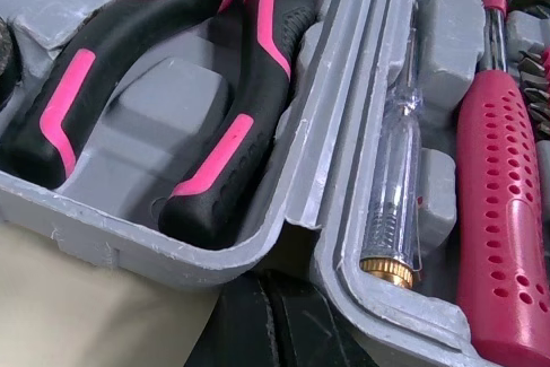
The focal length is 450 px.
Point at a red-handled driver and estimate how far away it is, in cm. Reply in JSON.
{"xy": [504, 293], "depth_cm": 9.2}
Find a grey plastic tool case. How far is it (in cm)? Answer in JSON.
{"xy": [99, 218], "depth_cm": 7.7}
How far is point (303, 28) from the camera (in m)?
0.126
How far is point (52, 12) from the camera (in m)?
0.105
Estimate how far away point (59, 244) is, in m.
0.089
